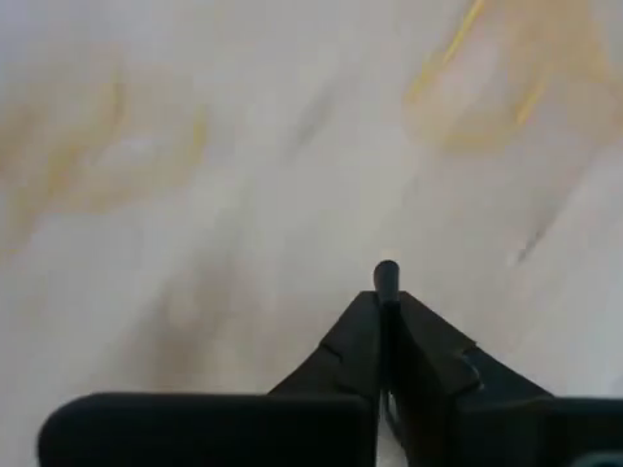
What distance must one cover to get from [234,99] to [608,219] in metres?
0.142

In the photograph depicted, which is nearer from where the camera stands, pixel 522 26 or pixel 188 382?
pixel 188 382

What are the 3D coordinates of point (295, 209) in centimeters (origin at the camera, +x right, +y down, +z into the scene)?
(-0.5, -0.8, 14.4)

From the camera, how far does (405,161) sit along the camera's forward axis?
0.148 metres

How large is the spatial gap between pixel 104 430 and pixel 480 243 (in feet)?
0.431

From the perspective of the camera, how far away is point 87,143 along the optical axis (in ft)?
0.484

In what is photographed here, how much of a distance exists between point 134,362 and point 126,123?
0.261ft

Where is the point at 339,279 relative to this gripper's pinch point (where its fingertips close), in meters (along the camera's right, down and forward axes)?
(-0.009, -0.005, 0.031)

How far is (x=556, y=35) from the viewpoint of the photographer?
0.158 meters

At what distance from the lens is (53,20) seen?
0.156 m

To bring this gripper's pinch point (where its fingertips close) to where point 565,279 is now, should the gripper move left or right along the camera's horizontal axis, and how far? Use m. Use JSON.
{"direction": "right", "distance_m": 0.071}

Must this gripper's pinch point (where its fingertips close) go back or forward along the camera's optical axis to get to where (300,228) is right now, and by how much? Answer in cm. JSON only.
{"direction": "forward", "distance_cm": 3.4}

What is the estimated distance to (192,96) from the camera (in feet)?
0.495

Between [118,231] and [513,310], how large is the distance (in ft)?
0.442

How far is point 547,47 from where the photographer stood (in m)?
0.157

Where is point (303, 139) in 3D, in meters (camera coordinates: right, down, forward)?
(-0.003, -0.033, 0.149)

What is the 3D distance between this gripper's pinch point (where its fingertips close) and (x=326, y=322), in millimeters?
33

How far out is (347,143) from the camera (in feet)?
0.487

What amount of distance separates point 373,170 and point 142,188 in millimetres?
78

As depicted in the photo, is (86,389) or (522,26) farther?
(522,26)

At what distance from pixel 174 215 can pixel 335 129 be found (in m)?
0.063

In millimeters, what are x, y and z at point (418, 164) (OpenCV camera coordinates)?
(38, -25, 147)

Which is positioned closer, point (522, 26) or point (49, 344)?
point (49, 344)

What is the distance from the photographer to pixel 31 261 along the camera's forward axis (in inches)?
5.51

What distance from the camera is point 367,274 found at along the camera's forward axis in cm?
14.0
